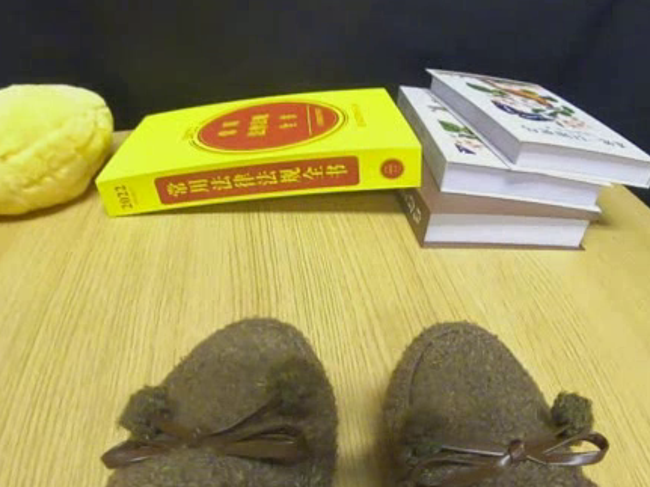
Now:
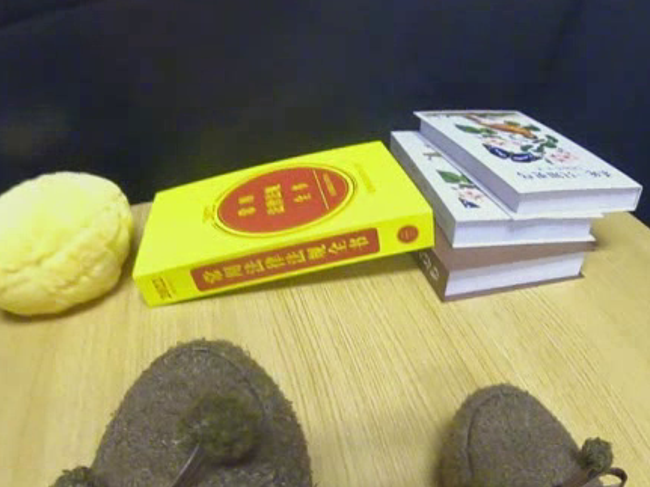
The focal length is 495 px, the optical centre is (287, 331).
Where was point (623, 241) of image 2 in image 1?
[631, 224]
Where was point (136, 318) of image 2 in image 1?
[93, 226]
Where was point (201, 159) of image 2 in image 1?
[198, 90]
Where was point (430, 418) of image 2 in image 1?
[381, 360]
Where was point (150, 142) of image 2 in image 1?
[149, 71]
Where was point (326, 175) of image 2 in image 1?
[318, 109]
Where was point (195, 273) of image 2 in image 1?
[159, 183]
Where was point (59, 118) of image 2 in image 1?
[66, 42]
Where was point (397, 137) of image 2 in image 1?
[404, 90]
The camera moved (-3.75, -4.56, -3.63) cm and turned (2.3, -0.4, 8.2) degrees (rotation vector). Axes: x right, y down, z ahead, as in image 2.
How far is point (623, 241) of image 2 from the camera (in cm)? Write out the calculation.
Match in image 1: (631, 224)
Lens distortion: too large to triangulate
Depth by eye ≈ 44.9 cm
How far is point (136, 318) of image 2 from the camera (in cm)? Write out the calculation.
Match in image 1: (93, 226)
Lens distortion: too large to triangulate
Depth by eye ≈ 41.8 cm
